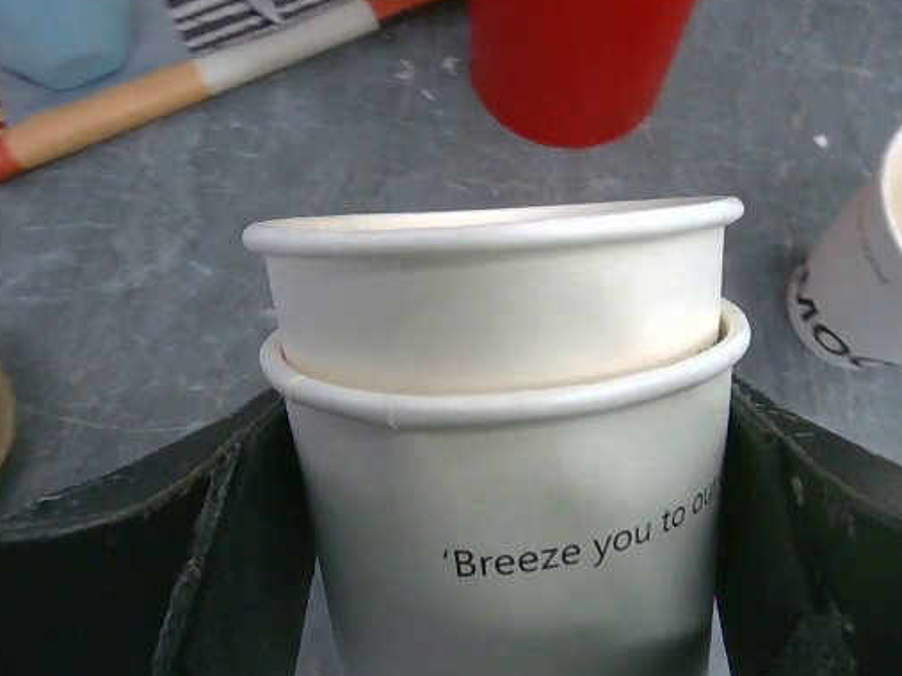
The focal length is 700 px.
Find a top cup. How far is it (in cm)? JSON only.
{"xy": [536, 296], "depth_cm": 8.0}
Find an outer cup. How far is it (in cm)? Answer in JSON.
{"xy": [516, 543], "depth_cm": 8.6}
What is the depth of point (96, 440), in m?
0.296
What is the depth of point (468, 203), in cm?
34.6
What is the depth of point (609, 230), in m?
0.081
